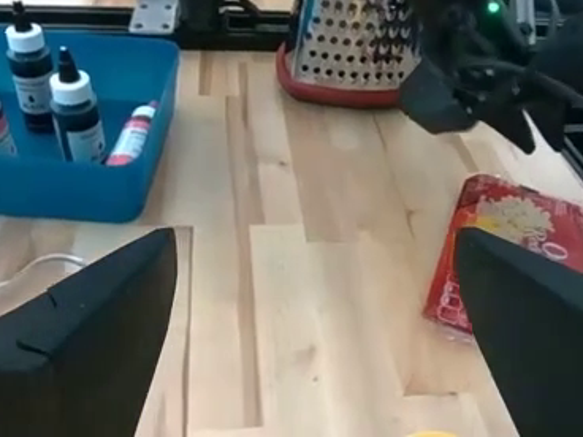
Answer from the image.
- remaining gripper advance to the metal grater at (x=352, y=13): 408 mm.
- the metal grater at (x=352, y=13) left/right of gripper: Right.
